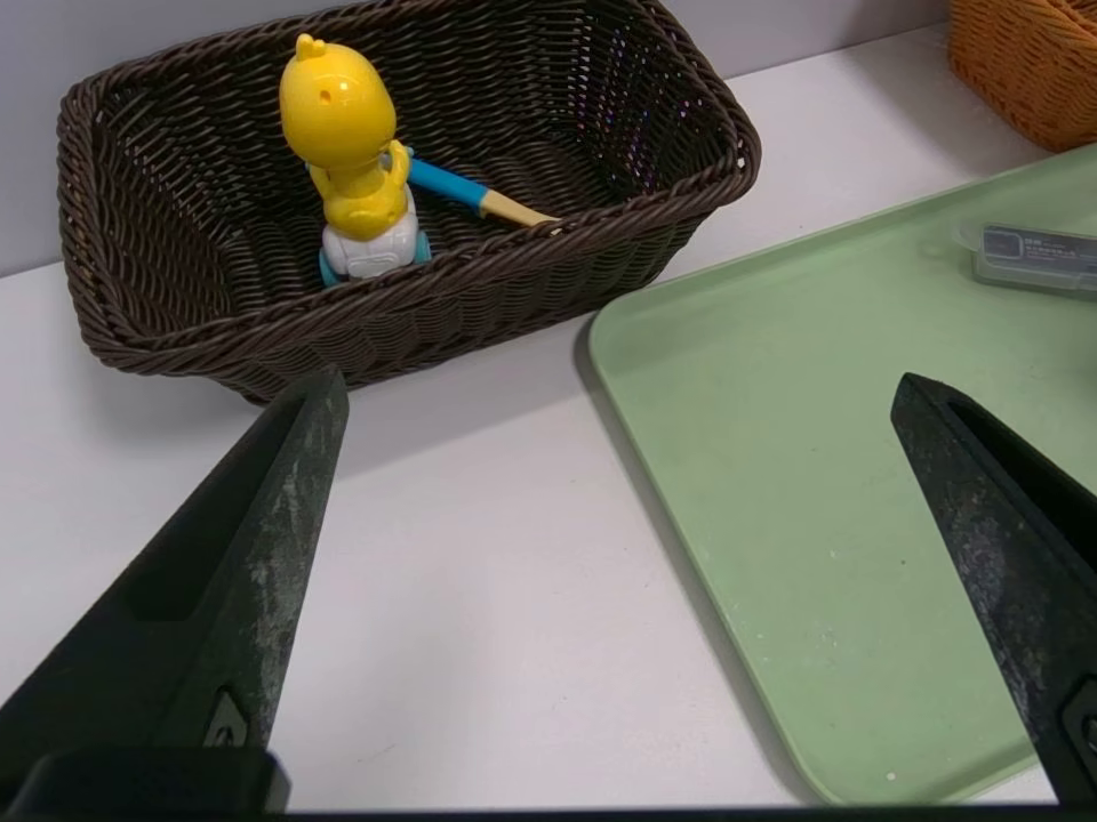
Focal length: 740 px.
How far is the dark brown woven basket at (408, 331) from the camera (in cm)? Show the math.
Physical size ~ 30.4 cm
Opposite edges: (62, 257), (745, 114)
Size in the image = sqrt((745 - 62)**2 + (257 - 114)**2) = 698 px
Distance from the camera = focal length * physical size / size in the image = 740 * 30.4 / 698 = 32.2 cm
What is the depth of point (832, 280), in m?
0.411
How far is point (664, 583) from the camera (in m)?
0.324
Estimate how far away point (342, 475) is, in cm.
36.2
